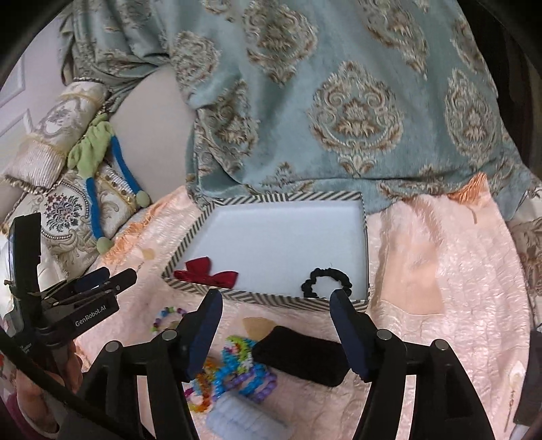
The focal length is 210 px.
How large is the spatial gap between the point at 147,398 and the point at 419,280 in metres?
0.431

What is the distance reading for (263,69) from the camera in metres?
0.339

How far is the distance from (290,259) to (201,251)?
18.6cm

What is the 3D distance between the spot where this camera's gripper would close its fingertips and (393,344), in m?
0.080

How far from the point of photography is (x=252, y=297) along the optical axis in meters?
0.269

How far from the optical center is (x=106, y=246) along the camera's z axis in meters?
0.536

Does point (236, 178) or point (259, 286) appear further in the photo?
point (236, 178)

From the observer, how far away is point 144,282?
0.347 metres

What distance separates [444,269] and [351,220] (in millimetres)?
189

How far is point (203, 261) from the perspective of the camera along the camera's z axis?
362 mm

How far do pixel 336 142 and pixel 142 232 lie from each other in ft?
1.878

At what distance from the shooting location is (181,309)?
0.307 metres

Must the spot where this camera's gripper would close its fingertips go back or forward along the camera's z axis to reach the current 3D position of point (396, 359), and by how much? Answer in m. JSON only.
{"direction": "back", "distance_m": 0.073}

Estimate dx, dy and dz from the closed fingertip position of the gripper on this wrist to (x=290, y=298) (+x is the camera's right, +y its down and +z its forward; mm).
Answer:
(20, 34, 116)

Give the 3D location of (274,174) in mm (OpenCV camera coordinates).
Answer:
(3, -159, 490)

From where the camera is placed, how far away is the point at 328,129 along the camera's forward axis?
1.290 feet

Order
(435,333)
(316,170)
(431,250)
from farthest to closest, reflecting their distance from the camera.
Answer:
1. (316,170)
2. (431,250)
3. (435,333)

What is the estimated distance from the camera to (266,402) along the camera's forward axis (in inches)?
7.07

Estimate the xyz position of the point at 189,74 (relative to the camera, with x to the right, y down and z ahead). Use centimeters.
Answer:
(-22.5, -44.6, 39.6)

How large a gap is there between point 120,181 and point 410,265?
1.021 metres

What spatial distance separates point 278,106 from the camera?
408 mm

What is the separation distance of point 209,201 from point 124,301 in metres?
0.334

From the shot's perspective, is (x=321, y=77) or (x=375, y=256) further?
(x=321, y=77)

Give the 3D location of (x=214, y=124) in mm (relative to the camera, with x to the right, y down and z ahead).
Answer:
(-147, -292, 451)

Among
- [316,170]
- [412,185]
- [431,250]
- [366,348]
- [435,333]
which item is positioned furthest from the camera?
[316,170]

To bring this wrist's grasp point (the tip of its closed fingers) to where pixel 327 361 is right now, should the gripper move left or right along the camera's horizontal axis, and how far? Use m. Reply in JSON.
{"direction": "right", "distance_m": 0.053}

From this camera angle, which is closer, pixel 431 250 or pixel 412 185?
pixel 431 250
